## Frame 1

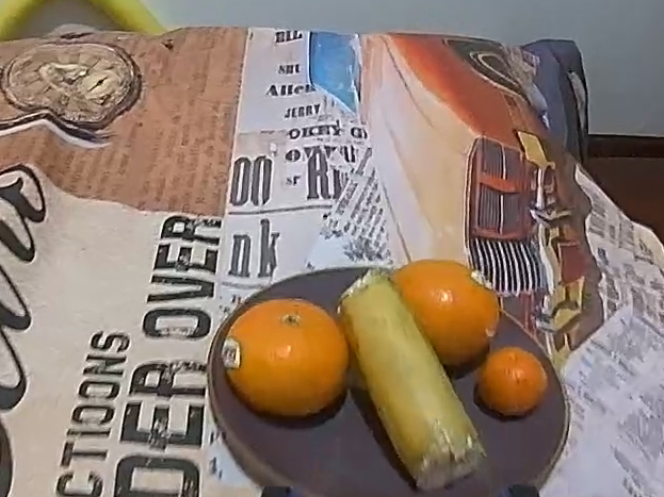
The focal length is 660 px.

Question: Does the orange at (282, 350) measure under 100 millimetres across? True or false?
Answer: true

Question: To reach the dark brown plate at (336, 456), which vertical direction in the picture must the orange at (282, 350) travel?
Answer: down

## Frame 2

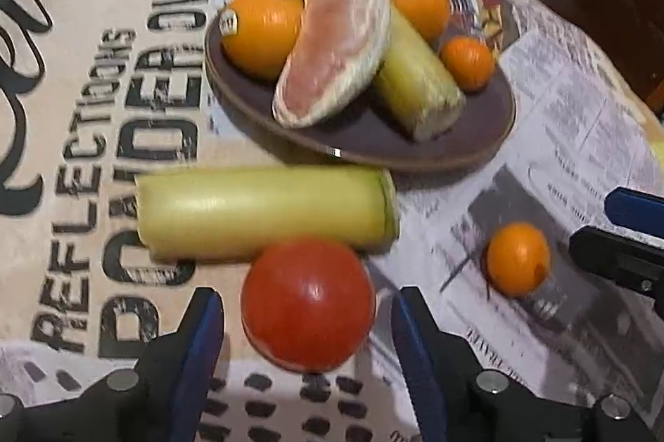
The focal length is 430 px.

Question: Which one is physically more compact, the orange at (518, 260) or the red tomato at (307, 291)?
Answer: orange

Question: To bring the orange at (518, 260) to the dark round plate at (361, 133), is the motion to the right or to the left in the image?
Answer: left

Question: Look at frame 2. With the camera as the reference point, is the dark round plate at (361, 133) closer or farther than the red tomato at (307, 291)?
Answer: farther

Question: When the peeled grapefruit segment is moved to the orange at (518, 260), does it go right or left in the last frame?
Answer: right

